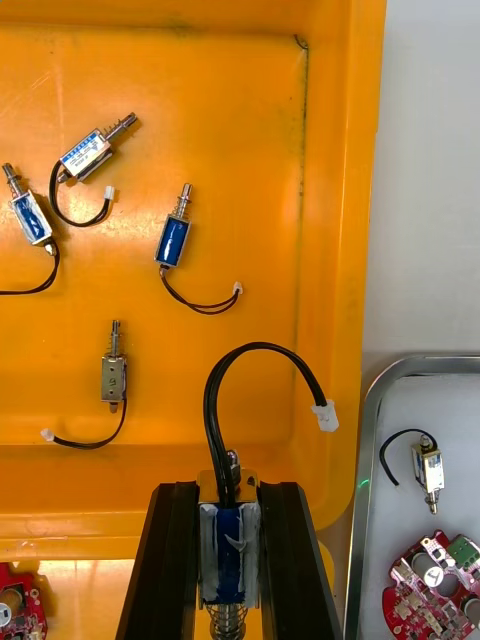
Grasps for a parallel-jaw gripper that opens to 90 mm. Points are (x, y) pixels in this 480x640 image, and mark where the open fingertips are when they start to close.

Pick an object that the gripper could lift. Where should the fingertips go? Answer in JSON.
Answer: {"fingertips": [[150, 216], [207, 235]]}

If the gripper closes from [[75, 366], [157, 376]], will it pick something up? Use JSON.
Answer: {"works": true}

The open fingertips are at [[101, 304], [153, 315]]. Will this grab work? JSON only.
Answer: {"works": false, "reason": "misses"}

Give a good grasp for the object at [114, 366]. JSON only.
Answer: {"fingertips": [[88, 366], [144, 369]]}

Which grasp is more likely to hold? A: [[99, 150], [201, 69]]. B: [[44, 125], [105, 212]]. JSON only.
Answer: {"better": "B", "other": "finger_hits_object"}

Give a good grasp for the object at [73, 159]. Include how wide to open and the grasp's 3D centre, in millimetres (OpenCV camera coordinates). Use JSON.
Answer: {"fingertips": [[83, 122], [124, 168]], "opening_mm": 36, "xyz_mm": [-78, -101, 240]}

